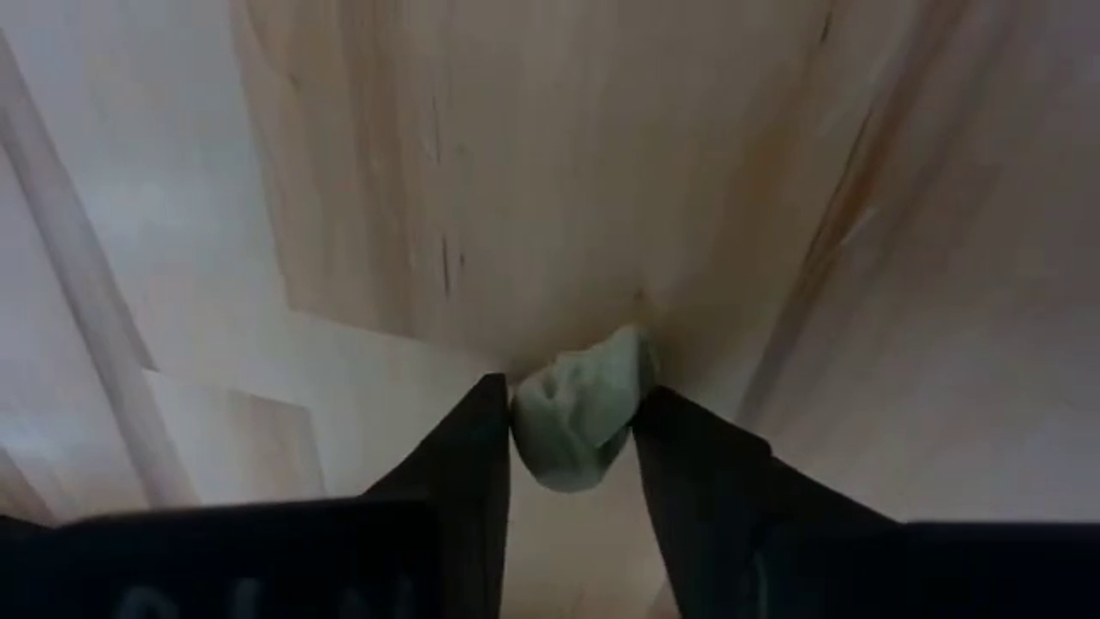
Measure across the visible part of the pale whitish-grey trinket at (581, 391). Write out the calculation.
Physical size ≈ 2.0 cm
Edge pixels: (565, 353), (612, 462)
Apparent size = √((612 − 565)² + (462 − 353)²) = 119 px
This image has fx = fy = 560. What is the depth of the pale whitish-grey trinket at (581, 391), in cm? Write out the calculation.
Distance = focal length × physical size / apparent size = 560 × 2.0 / 119 = 9.4 cm
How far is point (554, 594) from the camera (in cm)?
14.7
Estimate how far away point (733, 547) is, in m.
0.07
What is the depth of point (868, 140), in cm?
7.0
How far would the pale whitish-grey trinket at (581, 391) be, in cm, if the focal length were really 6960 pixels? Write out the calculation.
Distance = focal length × physical size / apparent size = 6960 × 2.0 / 119 = 117.0 cm
